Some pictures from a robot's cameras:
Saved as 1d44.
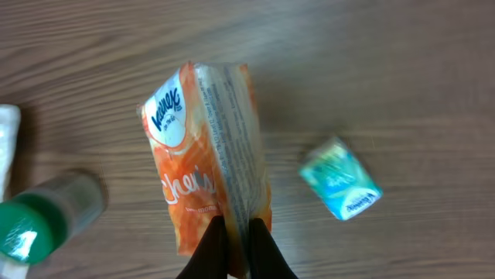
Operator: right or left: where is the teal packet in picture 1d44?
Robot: Right.
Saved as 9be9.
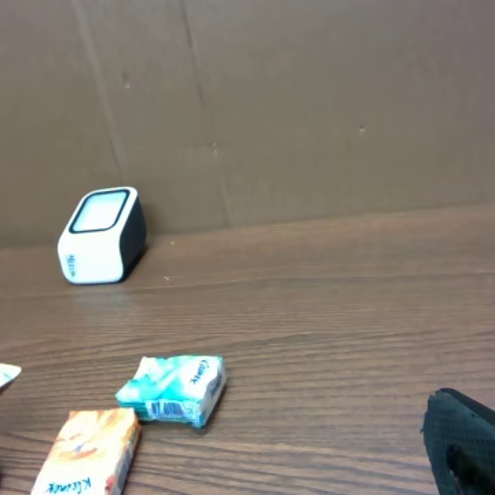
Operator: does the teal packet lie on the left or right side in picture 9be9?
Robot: Left.
